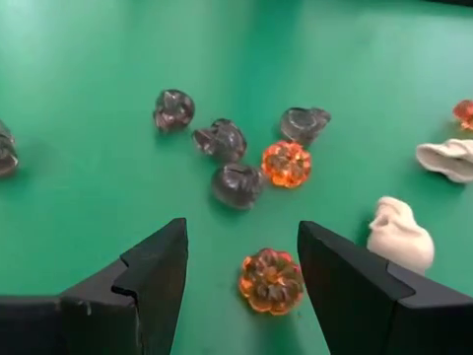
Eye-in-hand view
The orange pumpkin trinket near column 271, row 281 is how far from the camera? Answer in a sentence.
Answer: From where the picture was taken, the orange pumpkin trinket near column 271, row 281 is about 11.3 centimeters away.
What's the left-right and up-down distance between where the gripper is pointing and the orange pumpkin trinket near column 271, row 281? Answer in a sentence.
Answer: Getting the TCP in line with the orange pumpkin trinket near column 271, row 281 takes 0.9 centimeters right and 1.8 centimeters down.
